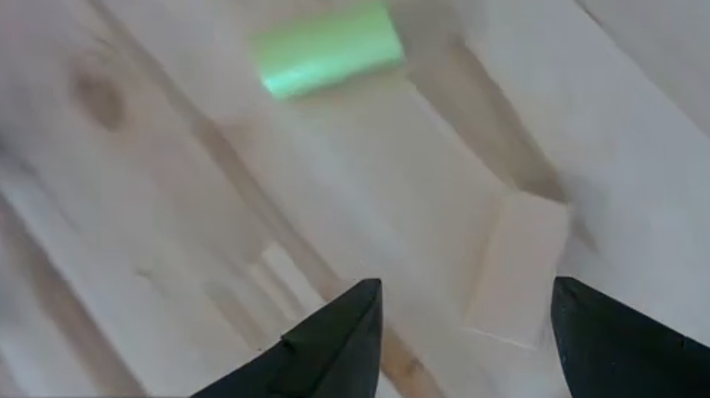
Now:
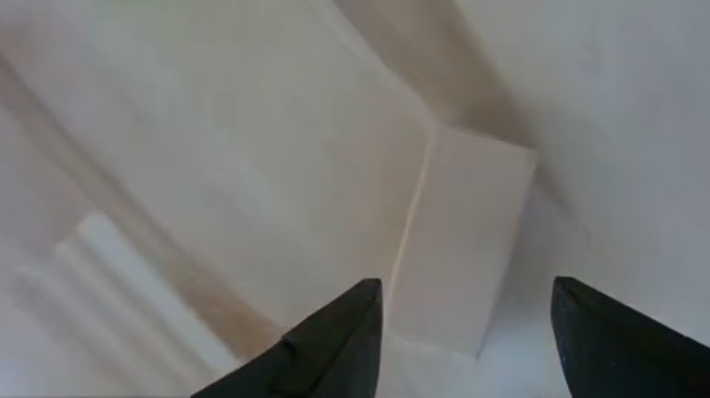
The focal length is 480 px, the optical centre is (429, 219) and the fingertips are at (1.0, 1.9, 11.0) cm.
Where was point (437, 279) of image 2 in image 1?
[503, 294]
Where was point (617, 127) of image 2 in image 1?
[629, 194]
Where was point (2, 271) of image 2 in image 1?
[207, 281]
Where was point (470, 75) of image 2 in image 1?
[527, 159]
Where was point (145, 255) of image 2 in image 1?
[306, 275]
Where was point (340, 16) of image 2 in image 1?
[445, 124]
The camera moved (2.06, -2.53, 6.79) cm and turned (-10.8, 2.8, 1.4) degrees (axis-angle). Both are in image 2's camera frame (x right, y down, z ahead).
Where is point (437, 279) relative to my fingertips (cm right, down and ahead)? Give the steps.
Match in image 1: (503, 294)
Lens distortion: small
With the camera's turn undone = (503, 294) rotated by (10.8, -2.8, -1.4) degrees = (479, 201)
Parallax in y = 201 − 279 = -78 px
Pixels from centre = 201 − 219 = -18 px
Depth = (focal length × move down − pixels from centre × move ahead) ÷ parallax = (480 × (-2.53) − (-18) × 6.79) ÷ (-78) = (-1214.4 − (-122.22)) ÷ (-78) = -1092.18 ÷ (-78) = 14.0 cm
Right of the camera = (x − centre x) × depth ÷ focal length = (437 − 429) × 14.0 ÷ 480 = 0.2 cm
Down from the camera = (y − centre y) × depth ÷ focal length = (279 − 219) × 14.0 ÷ 480 = 1.8 cm
Offset = (right, down, depth) − fingertips = (0.2, 1.8, 14.0) − (1.0, 1.9, 11.0) = (-0.8, -0.1, 3.0) cm
Between the fingers? no
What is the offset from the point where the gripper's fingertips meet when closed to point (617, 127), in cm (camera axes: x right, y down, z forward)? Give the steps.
Match in image 1: (629, 194)
Lens distortion: small
With the camera's turn undone = (629, 194) rotated by (10.8, -2.8, -1.4) degrees = (605, 98)
Parallax in y = 98 − 127 = -29 px
Pixels from centre = 98 − 219 = -121 px
Depth = (focal length × move down − pixels from centre × move ahead) ÷ parallax = (480 × (-2.53) − (-121) × 6.79) ÷ (-29) = (-1214.4 − (-821.59)) ÷ (-29) = -392.81 ÷ (-29) = 13.5 cm
Right of the camera = (x − centre x) × depth ÷ focal length = (617 − 429) × 13.5 ÷ 480 = 5.3 cm
Down from the camera = (y − centre y) × depth ÷ focal length = (127 − 219) × 13.5 ÷ 480 = -2.6 cm
Offset = (right, down, depth) − fingertips = (5.3, -2.6, 13.5) − (1.0, 1.9, 11.0) = (4.3, -4.5, 2.5) cm
Between the fingers? no
